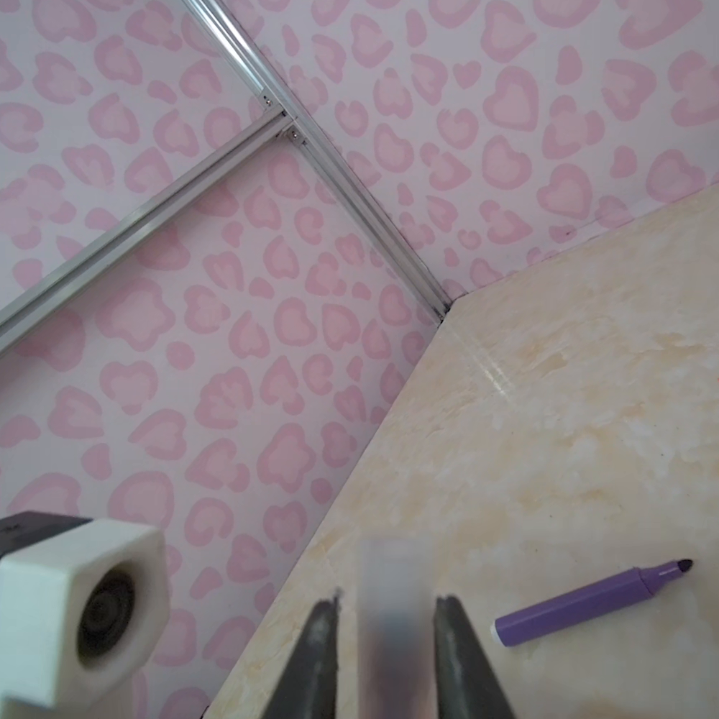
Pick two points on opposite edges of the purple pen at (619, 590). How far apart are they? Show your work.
True size ≈ 11.8 cm
Edge pixels: (494, 634), (691, 566)
Size in pixels = √((691 − 494)² + (634 − 566)²) = 208 px
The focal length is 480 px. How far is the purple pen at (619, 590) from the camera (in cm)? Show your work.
Depth = focal length × true size ÷ size in pixels = 480 × 11.8 ÷ 208 = 27.2 cm
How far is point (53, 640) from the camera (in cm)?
9.9
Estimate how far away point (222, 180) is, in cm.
70.4
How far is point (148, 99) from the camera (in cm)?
66.3
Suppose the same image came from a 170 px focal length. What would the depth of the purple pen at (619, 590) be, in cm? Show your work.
Depth = focal length × true size ÷ size in pixels = 170 × 11.8 ÷ 208 = 9.6 cm
